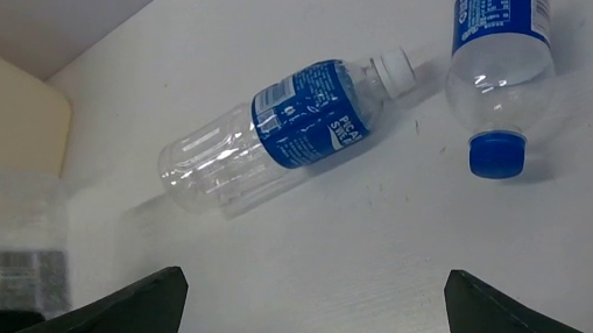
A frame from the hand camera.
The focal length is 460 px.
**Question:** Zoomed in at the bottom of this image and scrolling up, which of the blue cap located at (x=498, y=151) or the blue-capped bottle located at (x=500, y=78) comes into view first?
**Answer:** The blue cap.

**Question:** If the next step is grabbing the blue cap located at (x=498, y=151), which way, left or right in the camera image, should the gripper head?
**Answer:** Right.

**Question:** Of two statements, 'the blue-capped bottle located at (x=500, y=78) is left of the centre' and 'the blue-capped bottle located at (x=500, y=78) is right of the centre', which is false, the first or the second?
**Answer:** The first.

